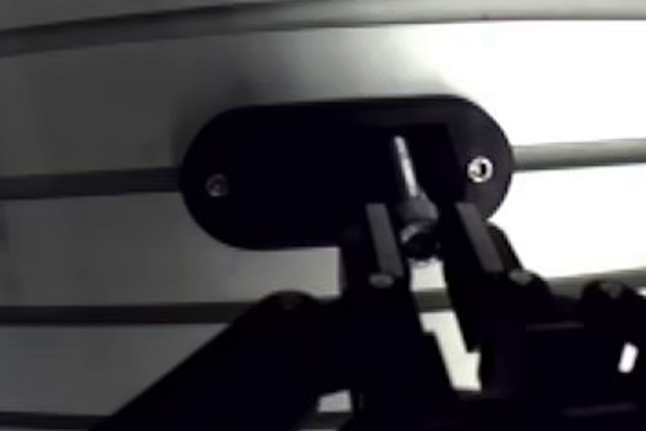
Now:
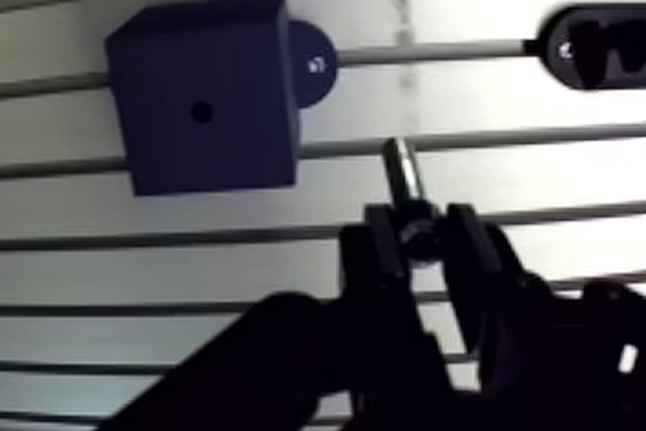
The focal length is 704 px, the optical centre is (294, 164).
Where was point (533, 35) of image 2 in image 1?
[172, 160]
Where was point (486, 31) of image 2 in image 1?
[100, 156]
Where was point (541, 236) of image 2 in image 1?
out of view
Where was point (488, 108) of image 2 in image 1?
[117, 272]
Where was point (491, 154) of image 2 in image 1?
[136, 337]
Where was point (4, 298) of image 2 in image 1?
out of view
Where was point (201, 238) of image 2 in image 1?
out of view
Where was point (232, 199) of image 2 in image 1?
out of view
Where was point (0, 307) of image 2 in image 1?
out of view
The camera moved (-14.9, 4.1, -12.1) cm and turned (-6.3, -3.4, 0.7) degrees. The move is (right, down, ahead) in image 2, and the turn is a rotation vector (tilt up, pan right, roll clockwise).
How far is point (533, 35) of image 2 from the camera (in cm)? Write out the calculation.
In image 1: (172, 160)
Lens distortion: too large to triangulate
Depth ≈ 34.4 cm
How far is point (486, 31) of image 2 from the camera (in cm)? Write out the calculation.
In image 1: (100, 156)
Lens distortion: too large to triangulate
Depth ≈ 34.5 cm
